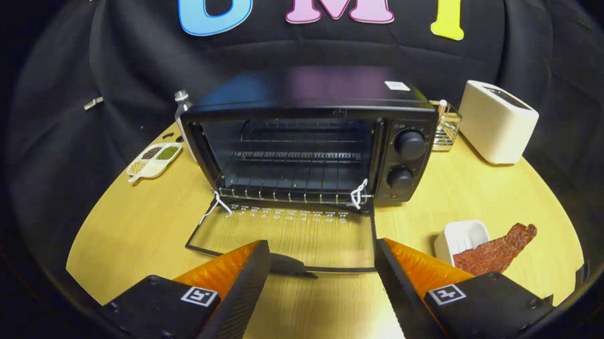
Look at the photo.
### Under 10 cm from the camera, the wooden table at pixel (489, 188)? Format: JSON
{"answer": false}

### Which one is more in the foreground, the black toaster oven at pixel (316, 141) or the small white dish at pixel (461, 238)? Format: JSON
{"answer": "small white dish"}

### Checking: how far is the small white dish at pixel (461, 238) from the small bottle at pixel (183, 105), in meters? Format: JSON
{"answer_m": 0.561}

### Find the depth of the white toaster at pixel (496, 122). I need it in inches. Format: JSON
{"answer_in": 11.7}

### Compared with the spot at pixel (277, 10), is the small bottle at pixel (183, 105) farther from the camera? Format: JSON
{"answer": false}

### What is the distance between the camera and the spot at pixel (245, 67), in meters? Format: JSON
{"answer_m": 0.656}

